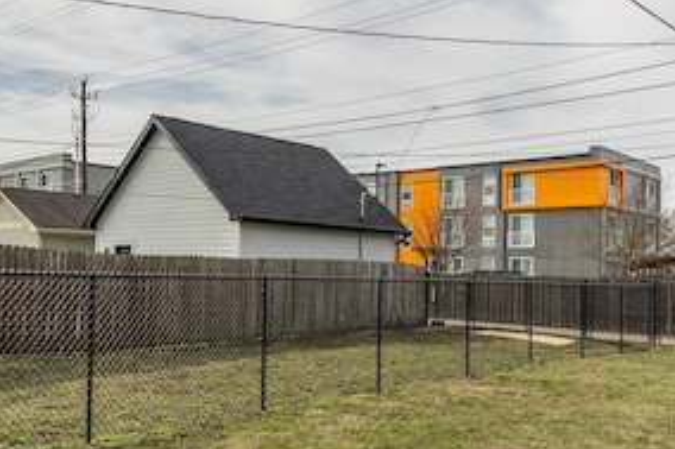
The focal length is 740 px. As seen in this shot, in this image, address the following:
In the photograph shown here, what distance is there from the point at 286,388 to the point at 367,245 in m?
13.3

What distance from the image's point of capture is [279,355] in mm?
13718

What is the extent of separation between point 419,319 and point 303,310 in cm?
538

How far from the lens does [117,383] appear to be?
10.1m

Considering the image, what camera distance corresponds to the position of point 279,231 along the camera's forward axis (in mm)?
20069

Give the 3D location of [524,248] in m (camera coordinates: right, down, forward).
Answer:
(11.48, 1.49, 46.78)

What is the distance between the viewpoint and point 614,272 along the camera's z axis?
146 ft

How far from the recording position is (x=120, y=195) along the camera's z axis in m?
22.3

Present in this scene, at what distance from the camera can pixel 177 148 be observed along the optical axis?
2006 centimetres

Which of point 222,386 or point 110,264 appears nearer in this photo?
point 222,386

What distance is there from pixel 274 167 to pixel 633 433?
53.0 ft

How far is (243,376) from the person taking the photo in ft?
35.9

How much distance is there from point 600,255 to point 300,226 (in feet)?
86.0

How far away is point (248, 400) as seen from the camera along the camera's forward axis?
9092 millimetres

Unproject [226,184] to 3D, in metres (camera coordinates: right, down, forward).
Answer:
(-2.99, -1.07, 19.74)

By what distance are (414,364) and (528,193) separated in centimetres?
3564

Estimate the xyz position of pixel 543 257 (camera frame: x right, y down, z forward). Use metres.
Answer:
(12.30, 2.02, 45.51)

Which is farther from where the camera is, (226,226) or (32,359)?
(226,226)

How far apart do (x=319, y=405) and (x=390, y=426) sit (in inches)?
52.2

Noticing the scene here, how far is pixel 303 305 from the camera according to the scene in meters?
17.7

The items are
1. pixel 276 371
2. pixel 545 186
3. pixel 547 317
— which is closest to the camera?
pixel 276 371

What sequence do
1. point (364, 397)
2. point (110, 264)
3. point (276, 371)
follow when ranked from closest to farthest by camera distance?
point (364, 397), point (276, 371), point (110, 264)

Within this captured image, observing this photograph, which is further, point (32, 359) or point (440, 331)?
point (440, 331)
